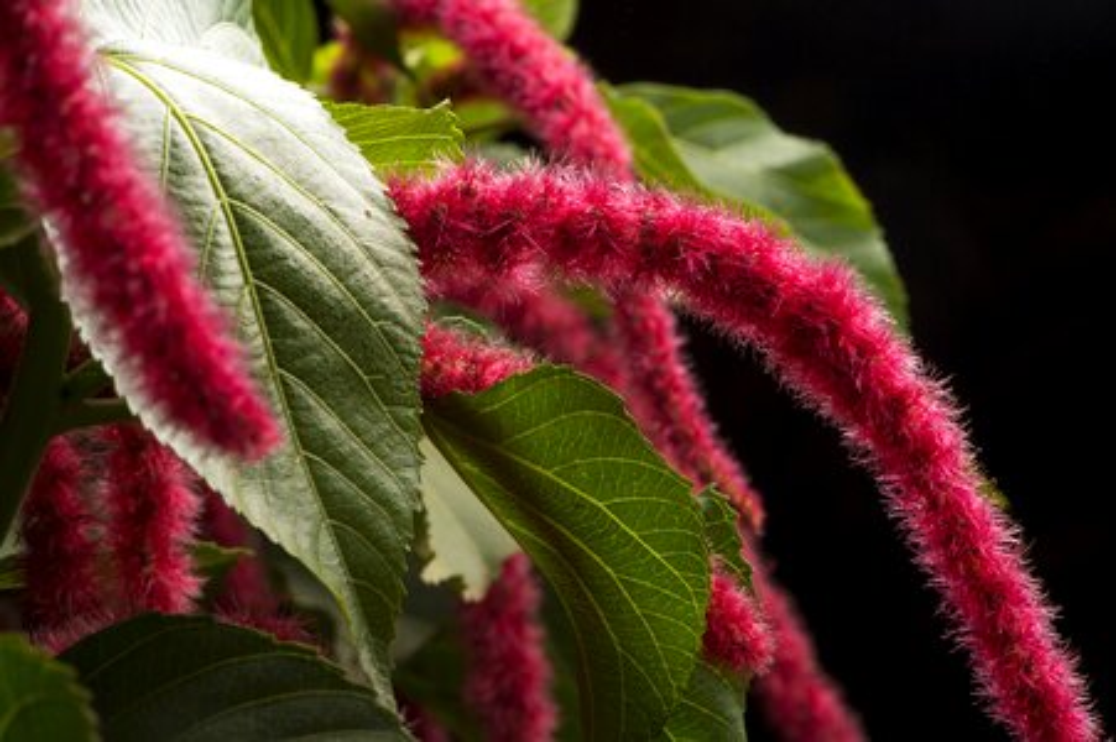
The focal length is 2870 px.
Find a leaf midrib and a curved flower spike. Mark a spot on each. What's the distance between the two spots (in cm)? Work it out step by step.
Leaf midrib: pixel (258, 317), depth ≈ 65.4 cm
Curved flower spike: pixel (149, 523), depth ≈ 68.9 cm
Difference across the image ≈ 5.7 cm
Depth difference = 68.9 − 65.4 = 3.5 cm
Straight-line distance = √(difference across the image² + depth difference²) = √(5.7² + 3.5²) = 6.7 cm
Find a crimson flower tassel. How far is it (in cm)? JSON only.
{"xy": [60, 550], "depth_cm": 70.4}
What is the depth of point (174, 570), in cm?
69.7
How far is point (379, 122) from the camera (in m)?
0.753
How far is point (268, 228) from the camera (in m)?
0.662
